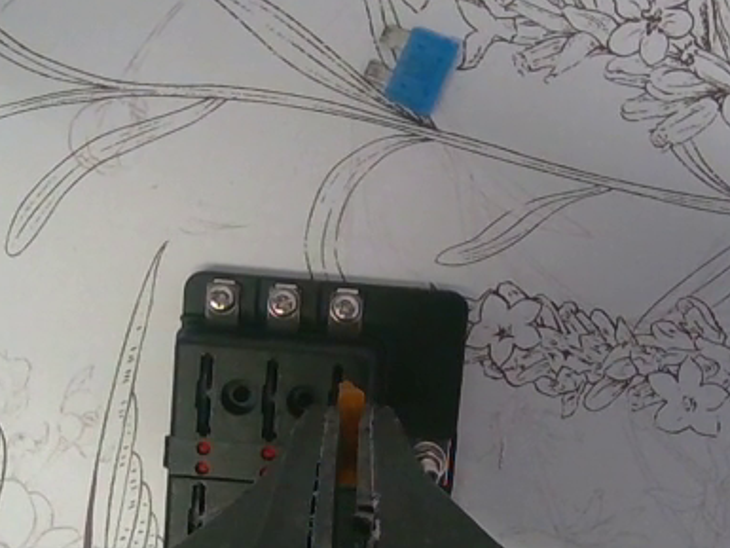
[INFO] distance the fuse box at (241, 399) to the small orange fuse at (351, 408): 40 millimetres
[INFO] range to point (169, 488): 169 millimetres
[INFO] distance between point (139, 368) and point (169, 488): 34 millimetres
[INFO] depth at the fuse box at (241, 399): 169 millimetres
[INFO] point (700, 507) camera distance: 191 millimetres
